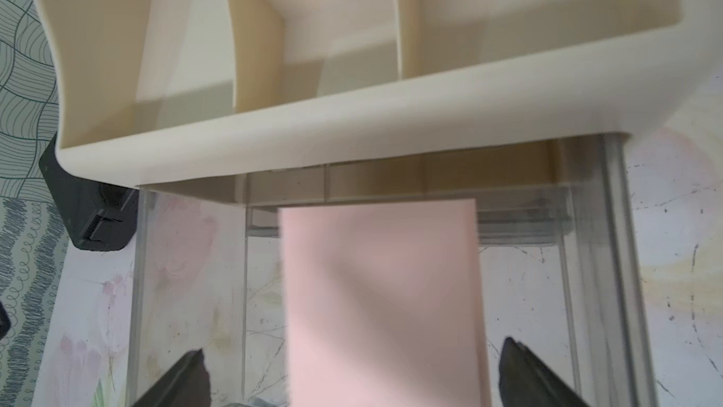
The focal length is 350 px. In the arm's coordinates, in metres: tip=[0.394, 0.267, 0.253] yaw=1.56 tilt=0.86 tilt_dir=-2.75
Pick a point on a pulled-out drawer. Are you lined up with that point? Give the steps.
Pulled-out drawer: pixel (617, 274)
Spot straight below the gripper: (465, 315)
Gap right in the picture ≈ 0.065 m
Gap up in the picture ≈ 0.023 m
Picture right, in the arm's axes = (cos(yaw), sin(yaw)) = (cos(1.56), sin(1.56)) = (0.011, 1.000)
Picture up, in the arm's axes = (-sin(yaw), cos(yaw)) = (-1.000, 0.011)
Move = gap right × picture right + gap up × picture up = 0.065 × (0.011, 1.000) + 0.023 × (-1.000, 0.011) = (-0.022, 0.065) m
Goal = tip + move = (0.394, 0.267) + (-0.022, 0.065) = (0.372, 0.332) m
Distance to move = √((-0.022)² + 0.065²) = 0.069 m
Lined up (within 0.02 m)? 0.069 ≥ 0.02, so no
